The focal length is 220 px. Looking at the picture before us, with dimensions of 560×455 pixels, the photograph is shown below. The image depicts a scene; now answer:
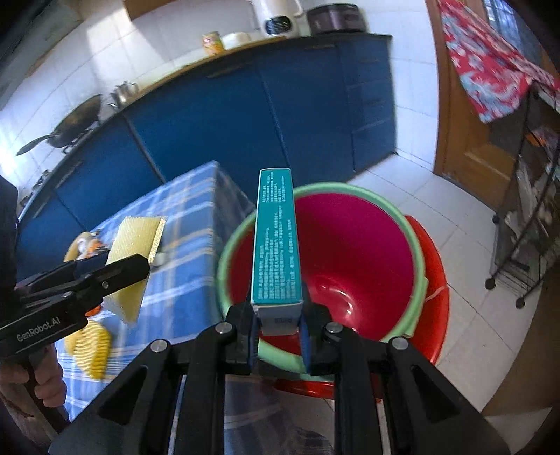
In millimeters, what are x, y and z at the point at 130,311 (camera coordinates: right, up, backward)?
(-106, -57, -119)

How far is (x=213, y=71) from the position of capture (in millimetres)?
525

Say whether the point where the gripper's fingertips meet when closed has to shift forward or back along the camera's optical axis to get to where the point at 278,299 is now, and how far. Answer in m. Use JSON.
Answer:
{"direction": "back", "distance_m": 0.052}

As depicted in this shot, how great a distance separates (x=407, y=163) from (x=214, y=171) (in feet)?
3.893

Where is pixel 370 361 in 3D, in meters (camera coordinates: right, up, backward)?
(0.033, -0.046, -0.062)

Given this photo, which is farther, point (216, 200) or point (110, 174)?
point (110, 174)

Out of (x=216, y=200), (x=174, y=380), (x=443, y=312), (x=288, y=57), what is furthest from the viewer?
(x=288, y=57)

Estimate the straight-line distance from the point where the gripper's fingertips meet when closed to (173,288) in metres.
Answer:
0.171

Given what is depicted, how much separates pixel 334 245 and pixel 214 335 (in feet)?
1.083

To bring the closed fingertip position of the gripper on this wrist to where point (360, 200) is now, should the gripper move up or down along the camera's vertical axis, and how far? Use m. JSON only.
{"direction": "up", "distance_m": 0.081}

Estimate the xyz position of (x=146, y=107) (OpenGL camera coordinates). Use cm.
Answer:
(-41.0, 38.8, -49.2)

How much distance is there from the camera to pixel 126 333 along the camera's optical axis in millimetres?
203

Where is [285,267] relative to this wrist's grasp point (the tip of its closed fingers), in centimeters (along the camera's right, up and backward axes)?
(0.2, 2.2, 4.3)

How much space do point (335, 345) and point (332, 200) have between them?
10.38 inches

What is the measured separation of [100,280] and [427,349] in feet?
0.972

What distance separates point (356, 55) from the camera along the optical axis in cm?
68.2

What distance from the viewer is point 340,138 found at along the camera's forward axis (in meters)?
0.925

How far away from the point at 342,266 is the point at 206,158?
0.577 meters

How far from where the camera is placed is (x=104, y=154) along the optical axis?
49.3cm

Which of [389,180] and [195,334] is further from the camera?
[389,180]

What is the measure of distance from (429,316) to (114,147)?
0.857 m

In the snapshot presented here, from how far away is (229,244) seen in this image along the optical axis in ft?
0.897

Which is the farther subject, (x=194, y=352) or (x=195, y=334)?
(x=195, y=334)

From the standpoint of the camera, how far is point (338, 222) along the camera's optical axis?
0.333 metres

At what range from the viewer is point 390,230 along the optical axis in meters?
0.266

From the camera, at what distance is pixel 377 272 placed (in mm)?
341

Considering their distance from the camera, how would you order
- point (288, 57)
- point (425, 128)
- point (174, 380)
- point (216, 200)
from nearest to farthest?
point (174, 380)
point (216, 200)
point (288, 57)
point (425, 128)
